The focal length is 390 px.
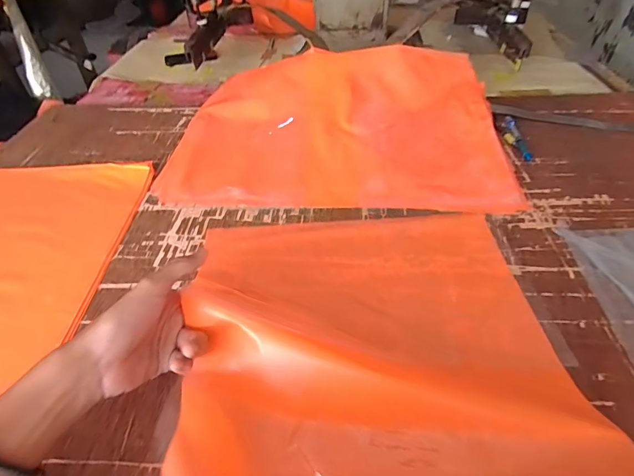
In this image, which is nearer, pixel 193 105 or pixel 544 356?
pixel 544 356

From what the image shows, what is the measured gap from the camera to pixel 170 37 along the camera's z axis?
3.546 ft

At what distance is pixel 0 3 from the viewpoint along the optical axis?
5.070 feet

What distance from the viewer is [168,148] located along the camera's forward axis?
65.9cm

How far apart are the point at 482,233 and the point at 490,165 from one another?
146 millimetres

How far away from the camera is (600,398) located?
34.5cm

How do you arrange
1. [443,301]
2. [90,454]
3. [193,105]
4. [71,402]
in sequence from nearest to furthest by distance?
[71,402] < [90,454] < [443,301] < [193,105]

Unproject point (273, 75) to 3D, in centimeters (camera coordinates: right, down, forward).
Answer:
(-8.4, -31.5, 75.1)

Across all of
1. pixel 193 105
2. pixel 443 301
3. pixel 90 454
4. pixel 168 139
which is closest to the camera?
pixel 90 454

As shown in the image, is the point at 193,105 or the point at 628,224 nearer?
the point at 628,224

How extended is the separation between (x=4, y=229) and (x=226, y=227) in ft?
0.967

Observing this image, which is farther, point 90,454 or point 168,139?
point 168,139

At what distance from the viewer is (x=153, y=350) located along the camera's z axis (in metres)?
0.334

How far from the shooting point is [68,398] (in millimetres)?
277

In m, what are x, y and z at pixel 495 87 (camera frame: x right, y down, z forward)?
(0.364, -0.306, 0.789)

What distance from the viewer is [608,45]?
158.2 cm

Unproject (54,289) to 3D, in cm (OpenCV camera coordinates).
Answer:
(-30.6, 6.0, 45.2)

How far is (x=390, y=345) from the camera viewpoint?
380mm

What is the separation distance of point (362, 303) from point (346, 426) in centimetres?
12.5

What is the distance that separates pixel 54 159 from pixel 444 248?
24.38 inches

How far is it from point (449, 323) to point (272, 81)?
1.854ft

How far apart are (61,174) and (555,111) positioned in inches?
33.08

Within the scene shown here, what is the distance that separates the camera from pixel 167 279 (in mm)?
326
